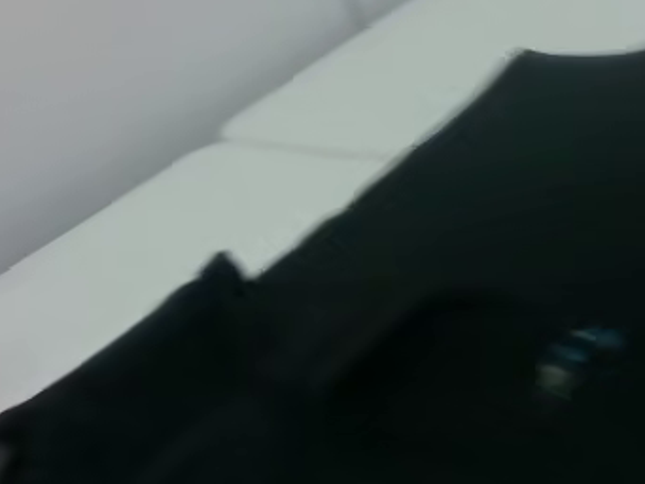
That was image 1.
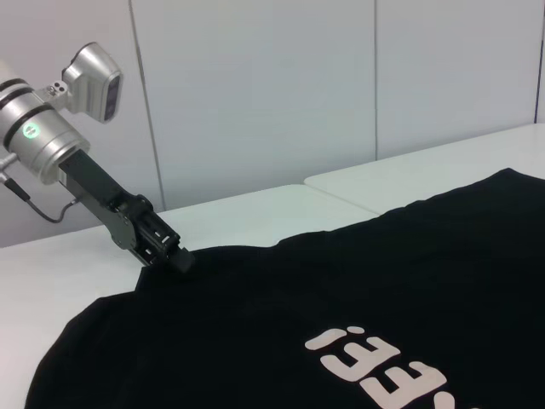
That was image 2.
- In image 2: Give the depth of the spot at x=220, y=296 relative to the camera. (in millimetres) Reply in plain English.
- As far as I can tell, the spot at x=220, y=296 is 483 millimetres from the camera.
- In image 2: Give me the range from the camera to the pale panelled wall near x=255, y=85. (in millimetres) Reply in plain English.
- Measured from the camera, the pale panelled wall near x=255, y=85 is 818 millimetres away.
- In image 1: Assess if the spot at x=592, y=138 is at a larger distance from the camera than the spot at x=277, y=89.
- No.
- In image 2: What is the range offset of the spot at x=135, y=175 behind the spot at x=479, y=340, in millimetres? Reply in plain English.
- The spot at x=135, y=175 is more remote from the camera than the spot at x=479, y=340 by 385 millimetres.
